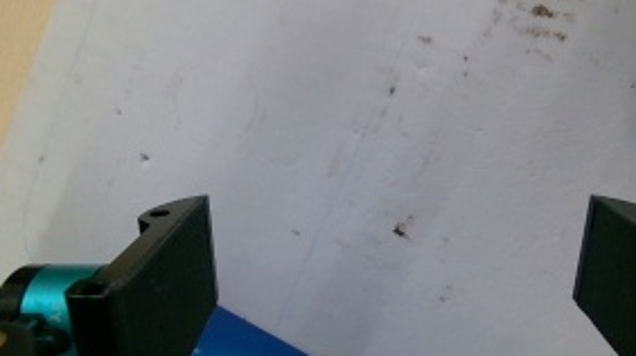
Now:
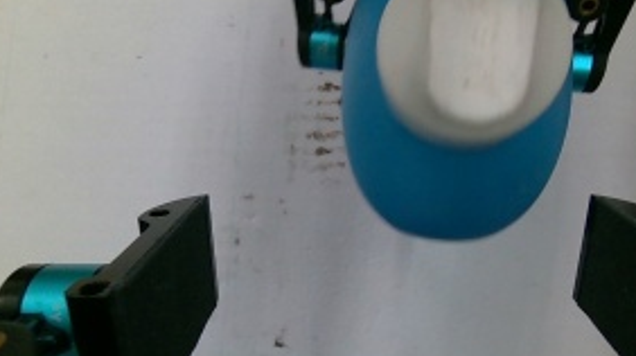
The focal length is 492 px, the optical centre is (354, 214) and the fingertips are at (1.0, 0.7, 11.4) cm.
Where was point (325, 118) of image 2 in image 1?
out of view
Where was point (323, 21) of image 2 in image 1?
out of view
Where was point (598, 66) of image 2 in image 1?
out of view
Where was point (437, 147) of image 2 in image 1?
out of view
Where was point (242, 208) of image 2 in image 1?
[413, 51]
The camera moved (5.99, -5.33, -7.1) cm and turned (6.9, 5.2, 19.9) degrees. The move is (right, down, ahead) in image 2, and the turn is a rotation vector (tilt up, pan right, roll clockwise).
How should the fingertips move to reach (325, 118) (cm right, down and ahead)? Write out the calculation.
In image 1: out of view, so can't triangulate
Depth ≈ 34.2 cm
Right of the camera = (x - centre x) × depth / focal length = (325 - 354) × 34.2 / 492 = -2.0 cm
Down from the camera = (y - centre y) × depth / focal length = (118 - 214) × 34.2 / 492 = -6.7 cm
From the fingertips = (right, down, depth) - fingertips = (-2.0, -6.7, 34.2) - (1.0, 0.7, 11.4) = (-3.0, -7.4, 22.8) cm
If I closed now, would that point be between the fingertips? no
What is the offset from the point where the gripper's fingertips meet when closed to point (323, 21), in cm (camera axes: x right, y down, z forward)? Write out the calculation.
In image 1: out of view, so can't triangulate
Depth ≈ 14.7 cm
Right of the camera = (x - centre x) × depth / focal length = (323 - 354) × 14.7 / 492 = -0.9 cm
Down from the camera = (y - centre y) × depth / focal length = (21 - 214) × 14.7 / 492 = -5.8 cm
From the fingertips = (right, down, depth) - fingertips = (-0.9, -5.8, 14.7) - (1.0, 0.7, 11.4) = (-1.9, -6.5, 3.3) cm
If I closed now, would that point be between the fingertips? no
